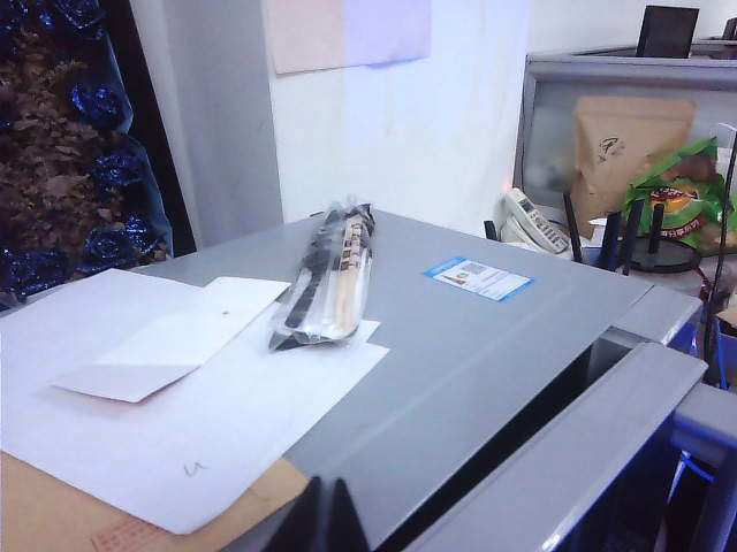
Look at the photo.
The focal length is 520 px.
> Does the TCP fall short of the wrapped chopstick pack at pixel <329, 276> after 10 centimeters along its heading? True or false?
True
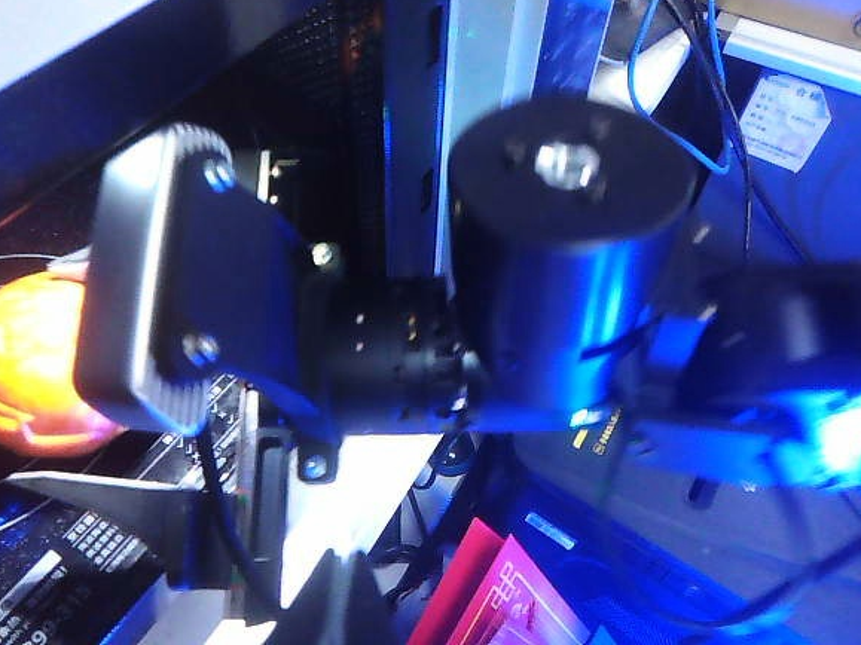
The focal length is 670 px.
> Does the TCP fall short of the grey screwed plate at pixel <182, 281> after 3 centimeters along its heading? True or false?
True
